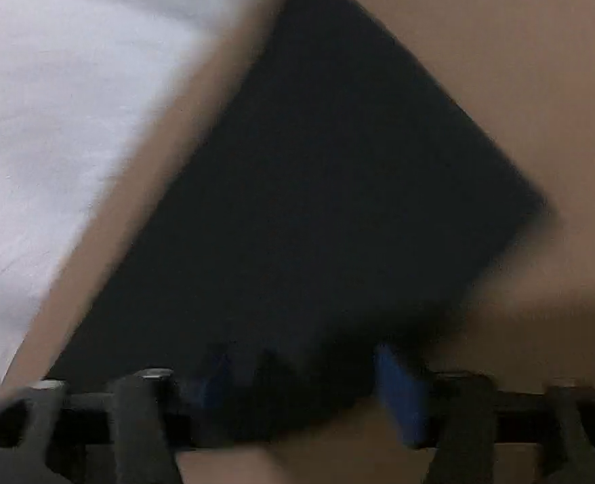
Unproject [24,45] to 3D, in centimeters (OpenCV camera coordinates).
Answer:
(-34.6, -24.8, 54.5)

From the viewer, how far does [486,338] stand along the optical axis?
16.5 cm

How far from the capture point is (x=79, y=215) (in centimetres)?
68.8

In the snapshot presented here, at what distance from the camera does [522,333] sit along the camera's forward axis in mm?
156

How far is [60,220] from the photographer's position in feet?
2.226

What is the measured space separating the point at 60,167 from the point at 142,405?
641mm

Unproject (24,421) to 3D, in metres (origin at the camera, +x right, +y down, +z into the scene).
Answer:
(-0.050, 0.033, 0.081)

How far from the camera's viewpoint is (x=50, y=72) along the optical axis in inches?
22.58

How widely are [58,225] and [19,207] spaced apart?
0.065 meters

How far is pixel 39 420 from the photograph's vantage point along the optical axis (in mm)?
76

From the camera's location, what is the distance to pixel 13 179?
2.046 ft

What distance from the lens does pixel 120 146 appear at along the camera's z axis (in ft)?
2.131

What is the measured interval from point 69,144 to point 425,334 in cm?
59.2

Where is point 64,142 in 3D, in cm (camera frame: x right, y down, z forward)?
(-31.1, -13.3, 62.4)

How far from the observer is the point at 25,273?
691 millimetres
